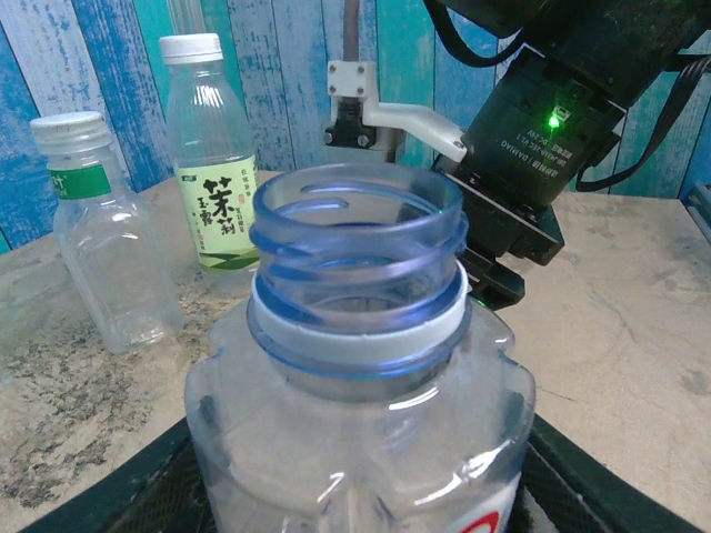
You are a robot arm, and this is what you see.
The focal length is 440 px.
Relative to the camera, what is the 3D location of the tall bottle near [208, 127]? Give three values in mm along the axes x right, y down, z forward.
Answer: (-106, -99, 307)
